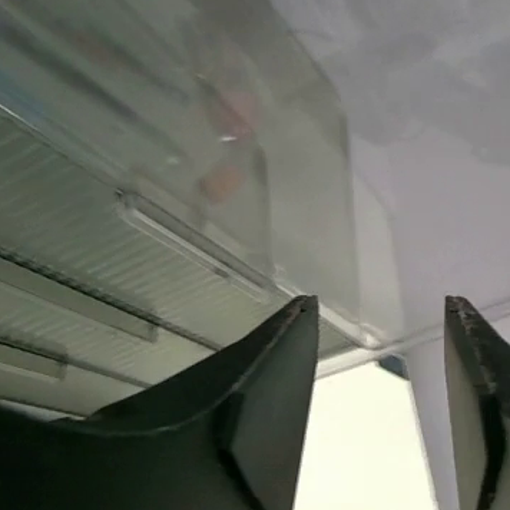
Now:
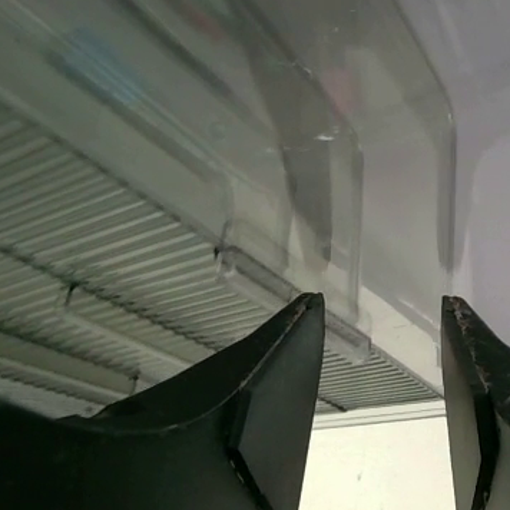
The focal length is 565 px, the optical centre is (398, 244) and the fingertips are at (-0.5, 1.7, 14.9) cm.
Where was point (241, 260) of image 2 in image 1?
[143, 203]
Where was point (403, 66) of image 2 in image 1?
[284, 61]
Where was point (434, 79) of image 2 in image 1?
[318, 73]
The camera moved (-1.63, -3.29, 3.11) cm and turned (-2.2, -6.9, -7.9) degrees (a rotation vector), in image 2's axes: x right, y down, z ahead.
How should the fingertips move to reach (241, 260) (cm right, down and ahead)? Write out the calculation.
Same point in image 1: (143, 203)
Lens distortion: small
Corrected for the turn = (143, 203) rotated by (2.2, 6.9, 7.9) degrees = (229, 155)
Shift in y = 155 − 260 = -105 px
Pixels from centre = 155 − 244 = -89 px
Depth = (focal length × move down − pixels from centre × move ahead) ÷ shift = (565 × (-3.29) − (-89) × 3.11) ÷ (-105) = (-1858.85 − (-276.79)) ÷ (-105) = -1582.06 ÷ (-105) = 15.1 cm
Right of the camera = (x − centre x) × depth ÷ focal length = (241 − 398) × 15.1 ÷ 565 = -4.2 cm
Down from the camera = (y − centre y) × depth ÷ focal length = (260 − 244) × 15.1 ÷ 565 = 0.4 cm
From the fingertips = (right, down, depth) − fingertips = (-4.2, 0.4, 15.1) − (-0.5, 1.7, 14.9) = (-3.7, -1.3, 0.2) cm
Between the fingers? maybe
